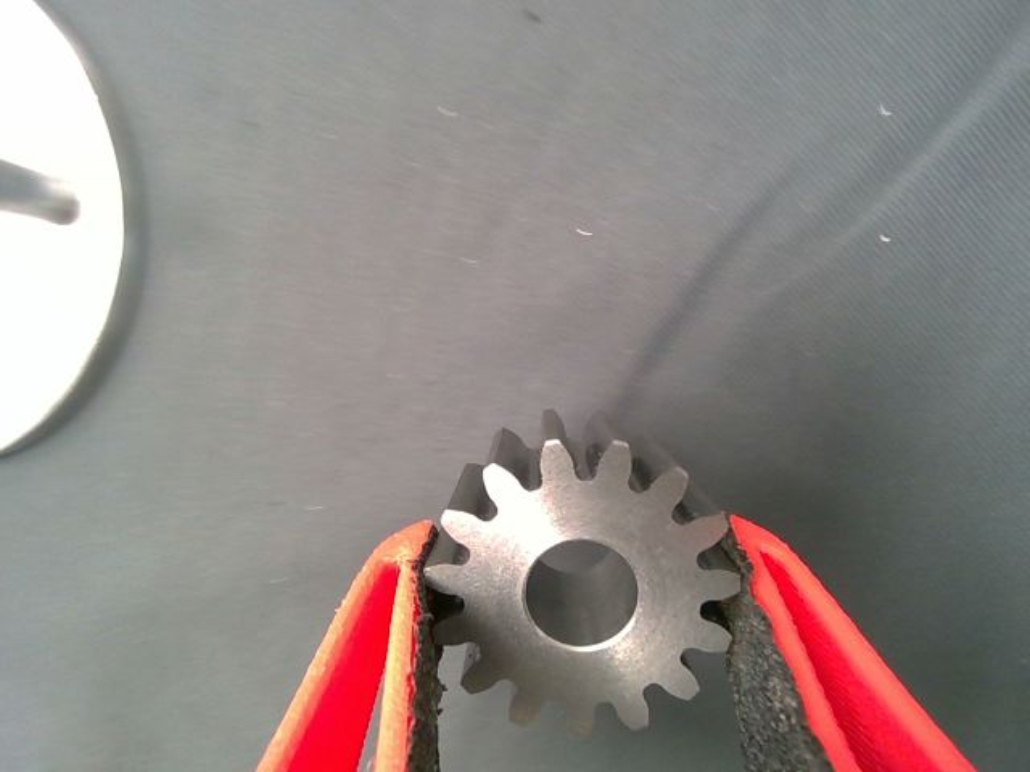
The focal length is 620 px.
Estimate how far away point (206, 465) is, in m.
0.159
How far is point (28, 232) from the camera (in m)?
0.157
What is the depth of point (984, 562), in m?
0.130
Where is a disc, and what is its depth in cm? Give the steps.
Pixel: (49, 242)
Opposite edges: (70, 34), (70, 414)
Apparent size = 414 - 34 = 380 px
Actual size ≈ 9.4 cm
Distance = focal length × actual size / apparent size = 620 × 9.4 / 380 = 15.3 cm
